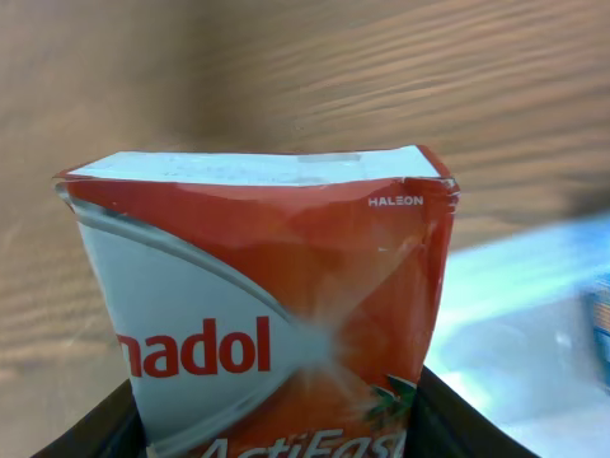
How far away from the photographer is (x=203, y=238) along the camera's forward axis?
0.214 ft

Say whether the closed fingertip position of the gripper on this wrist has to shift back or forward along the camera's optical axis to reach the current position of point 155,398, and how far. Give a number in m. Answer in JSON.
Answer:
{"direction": "back", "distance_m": 0.026}

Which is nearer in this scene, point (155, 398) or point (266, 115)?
point (155, 398)

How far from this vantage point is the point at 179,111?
229 millimetres

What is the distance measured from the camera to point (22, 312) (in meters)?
0.235

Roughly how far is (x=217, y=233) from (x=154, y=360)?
2.5cm

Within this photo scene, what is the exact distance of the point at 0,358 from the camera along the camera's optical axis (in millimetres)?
236

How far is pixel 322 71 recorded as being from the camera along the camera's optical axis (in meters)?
0.232

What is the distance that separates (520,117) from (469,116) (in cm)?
2.8

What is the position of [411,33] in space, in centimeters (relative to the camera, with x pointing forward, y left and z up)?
(23.3, -5.8, 10.8)

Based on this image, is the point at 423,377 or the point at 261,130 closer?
the point at 423,377

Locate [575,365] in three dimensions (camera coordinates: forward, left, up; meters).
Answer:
(0.254, -0.158, -0.080)

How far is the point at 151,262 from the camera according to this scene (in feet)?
0.214

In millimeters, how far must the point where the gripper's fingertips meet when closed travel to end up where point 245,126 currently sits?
167

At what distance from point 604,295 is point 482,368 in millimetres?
76

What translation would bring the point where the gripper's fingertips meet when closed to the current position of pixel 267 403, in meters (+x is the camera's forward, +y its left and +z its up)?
(-0.023, -0.002, 0.003)

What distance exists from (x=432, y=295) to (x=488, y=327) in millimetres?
199

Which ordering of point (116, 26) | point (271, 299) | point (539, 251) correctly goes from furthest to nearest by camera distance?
point (539, 251)
point (116, 26)
point (271, 299)

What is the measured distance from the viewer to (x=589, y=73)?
0.240 m

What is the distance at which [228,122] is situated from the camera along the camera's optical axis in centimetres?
23.2

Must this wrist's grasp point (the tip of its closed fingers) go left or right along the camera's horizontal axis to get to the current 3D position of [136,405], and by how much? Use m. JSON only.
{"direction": "left", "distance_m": 0.020}

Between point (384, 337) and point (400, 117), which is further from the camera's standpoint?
point (400, 117)

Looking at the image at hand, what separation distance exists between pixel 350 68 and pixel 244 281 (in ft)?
0.641

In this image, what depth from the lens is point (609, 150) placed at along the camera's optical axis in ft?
0.801

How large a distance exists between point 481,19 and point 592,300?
0.559ft

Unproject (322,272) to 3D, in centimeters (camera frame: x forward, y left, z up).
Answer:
(6.9, -0.3, -0.7)

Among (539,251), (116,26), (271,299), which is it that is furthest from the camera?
(539,251)
